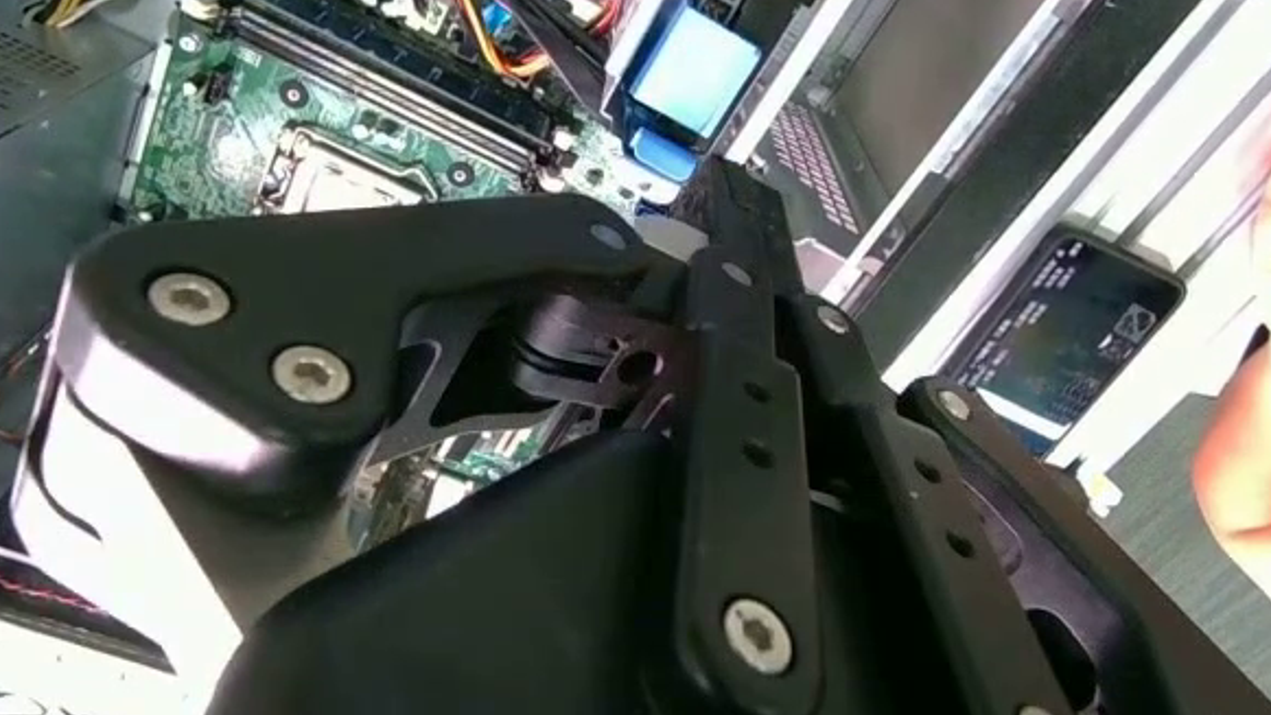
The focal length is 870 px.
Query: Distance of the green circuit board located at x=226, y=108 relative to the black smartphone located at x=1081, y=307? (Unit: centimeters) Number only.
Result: 40.3
